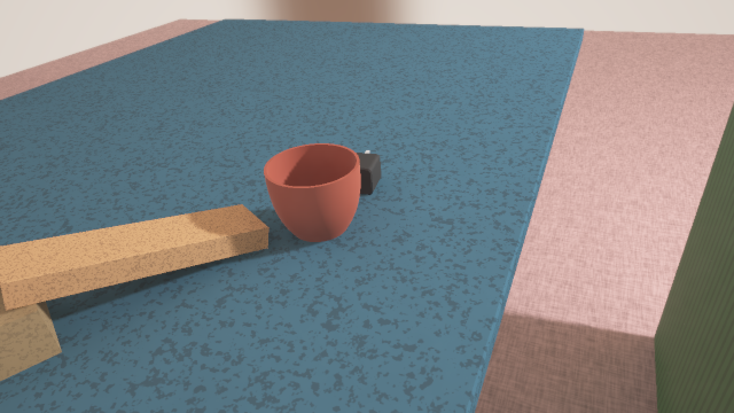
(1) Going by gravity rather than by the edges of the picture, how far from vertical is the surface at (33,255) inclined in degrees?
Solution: 77 degrees
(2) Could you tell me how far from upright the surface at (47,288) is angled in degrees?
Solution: 0 degrees
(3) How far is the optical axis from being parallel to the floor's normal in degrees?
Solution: 58 degrees
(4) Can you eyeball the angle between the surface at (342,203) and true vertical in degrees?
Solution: 6 degrees
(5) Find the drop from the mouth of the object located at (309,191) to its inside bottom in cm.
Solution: 6.6 centimetres
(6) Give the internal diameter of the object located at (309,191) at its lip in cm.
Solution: 8.5 centimetres
